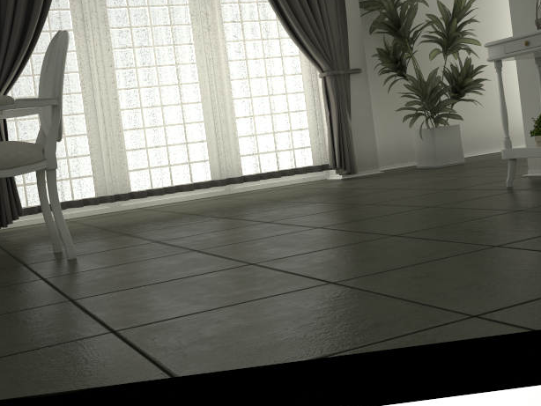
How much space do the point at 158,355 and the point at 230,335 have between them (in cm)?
17

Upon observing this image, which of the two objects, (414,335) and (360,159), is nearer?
(414,335)

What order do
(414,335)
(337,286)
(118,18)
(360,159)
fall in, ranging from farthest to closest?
(360,159) → (118,18) → (337,286) → (414,335)

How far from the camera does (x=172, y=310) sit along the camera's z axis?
6.89ft

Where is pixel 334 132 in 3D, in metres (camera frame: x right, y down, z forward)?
(0.55, -0.60, 6.62)

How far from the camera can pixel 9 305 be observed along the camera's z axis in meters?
2.54

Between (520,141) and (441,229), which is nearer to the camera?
(441,229)

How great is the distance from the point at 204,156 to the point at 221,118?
1.26 feet

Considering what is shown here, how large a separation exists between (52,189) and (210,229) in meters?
0.87

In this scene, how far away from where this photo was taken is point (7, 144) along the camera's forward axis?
11.4 feet

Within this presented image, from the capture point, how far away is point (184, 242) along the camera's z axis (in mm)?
3624

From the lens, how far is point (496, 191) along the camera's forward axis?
161 inches

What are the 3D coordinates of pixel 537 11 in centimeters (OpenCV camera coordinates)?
(157, -113, 446)

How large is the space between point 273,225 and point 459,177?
6.68ft

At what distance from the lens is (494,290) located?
71.8 inches

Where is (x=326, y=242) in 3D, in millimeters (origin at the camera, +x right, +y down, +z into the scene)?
(216, 152, 3002)

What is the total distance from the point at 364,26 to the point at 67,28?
288 cm

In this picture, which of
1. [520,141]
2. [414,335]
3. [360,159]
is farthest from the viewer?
[520,141]

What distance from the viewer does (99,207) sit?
252 inches

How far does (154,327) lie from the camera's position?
1925mm

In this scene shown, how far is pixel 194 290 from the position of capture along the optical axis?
2358 millimetres

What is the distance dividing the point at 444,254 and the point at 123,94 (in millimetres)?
4224

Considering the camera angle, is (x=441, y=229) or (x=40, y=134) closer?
(x=441, y=229)
